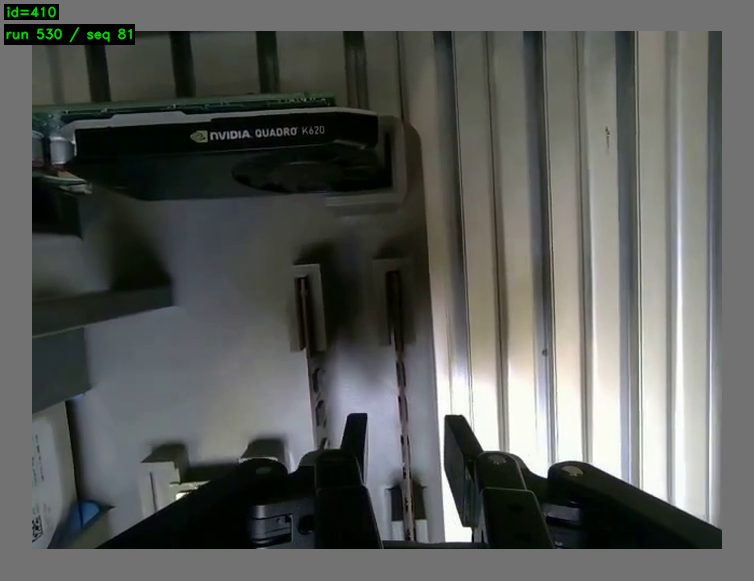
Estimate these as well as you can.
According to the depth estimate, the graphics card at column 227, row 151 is 0.115 m from the camera.
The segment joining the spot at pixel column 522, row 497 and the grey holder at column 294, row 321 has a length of 0.126 m.
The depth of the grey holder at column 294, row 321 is 0.190 m.
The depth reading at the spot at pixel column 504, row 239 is 0.191 m.
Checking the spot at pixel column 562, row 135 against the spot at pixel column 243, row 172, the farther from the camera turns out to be the spot at pixel column 562, row 135.
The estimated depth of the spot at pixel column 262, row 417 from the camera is 0.195 m.
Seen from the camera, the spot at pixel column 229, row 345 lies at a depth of 0.192 m.
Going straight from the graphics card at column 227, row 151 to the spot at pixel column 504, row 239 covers 0.124 m.
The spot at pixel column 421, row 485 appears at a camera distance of 0.199 m.
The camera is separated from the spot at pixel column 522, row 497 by 0.088 m.
